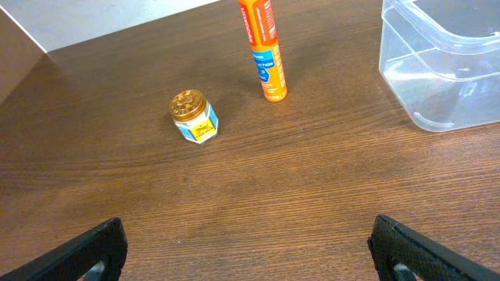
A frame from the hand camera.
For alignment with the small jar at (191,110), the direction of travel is left.
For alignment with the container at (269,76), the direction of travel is right.
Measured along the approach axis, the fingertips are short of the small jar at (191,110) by 0.178 metres.
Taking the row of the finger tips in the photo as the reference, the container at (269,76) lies above it.
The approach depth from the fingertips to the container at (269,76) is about 0.210 metres.
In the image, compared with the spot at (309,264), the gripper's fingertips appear higher.
